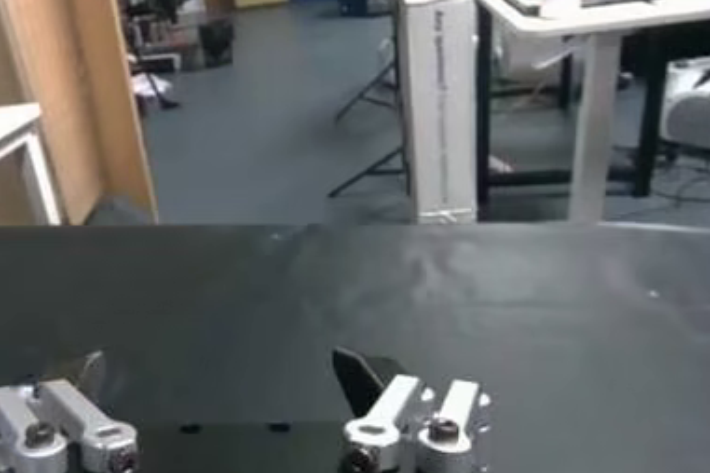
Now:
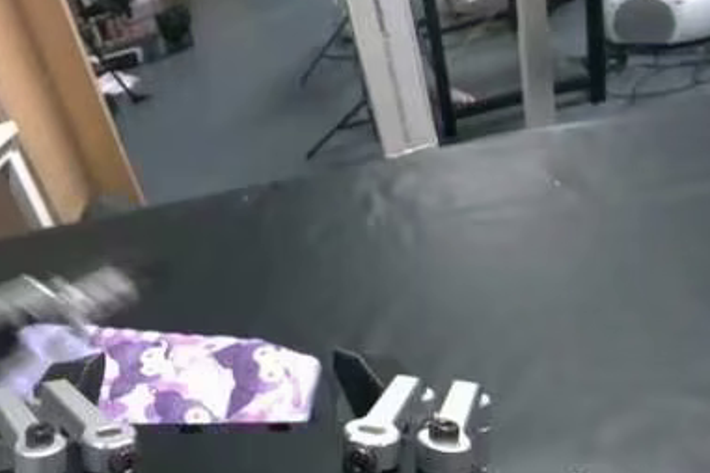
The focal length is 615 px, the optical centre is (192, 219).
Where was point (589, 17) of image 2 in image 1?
[647, 109]
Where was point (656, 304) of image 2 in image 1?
out of view
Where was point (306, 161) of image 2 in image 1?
[328, 200]
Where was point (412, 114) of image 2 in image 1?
[455, 175]
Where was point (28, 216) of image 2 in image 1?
[35, 206]
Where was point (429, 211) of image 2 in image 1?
[492, 295]
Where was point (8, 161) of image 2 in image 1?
[24, 143]
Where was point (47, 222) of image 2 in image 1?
[54, 216]
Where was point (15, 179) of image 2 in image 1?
[29, 164]
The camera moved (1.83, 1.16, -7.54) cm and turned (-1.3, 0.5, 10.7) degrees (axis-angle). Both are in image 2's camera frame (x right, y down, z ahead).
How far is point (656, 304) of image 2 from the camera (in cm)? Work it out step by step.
In image 1: out of view, so can't triangulate
Depth ≈ 36.6 cm
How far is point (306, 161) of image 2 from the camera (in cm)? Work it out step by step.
In image 1: (328, 200)
Lens distortion: small
Corrected for the turn = (328, 200) rotated by (1.3, -0.5, -10.7) degrees = (315, 162)
Parallax in x = 315 − 306 = 9 px, too small to triangulate
Depth ≈ 261.1 cm
